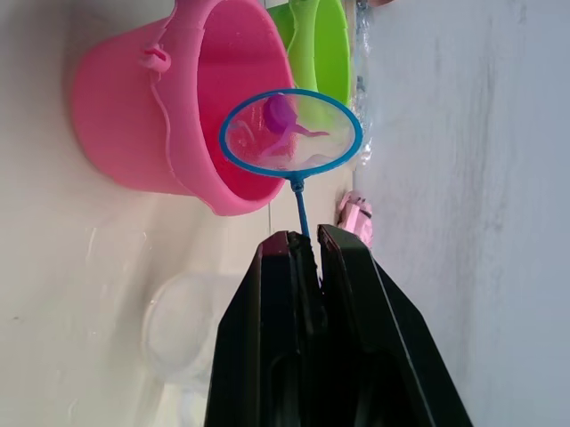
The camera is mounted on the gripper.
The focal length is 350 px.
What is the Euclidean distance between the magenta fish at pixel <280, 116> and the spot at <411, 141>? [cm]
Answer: My estimate is 58.7cm.
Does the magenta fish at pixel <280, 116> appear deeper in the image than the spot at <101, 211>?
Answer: No.
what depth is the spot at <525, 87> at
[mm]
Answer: 597mm from the camera.
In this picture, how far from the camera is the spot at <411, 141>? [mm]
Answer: Its depth is about 695mm.
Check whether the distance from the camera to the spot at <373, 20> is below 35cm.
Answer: No.
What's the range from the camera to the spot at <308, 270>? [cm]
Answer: That's 7.4cm.
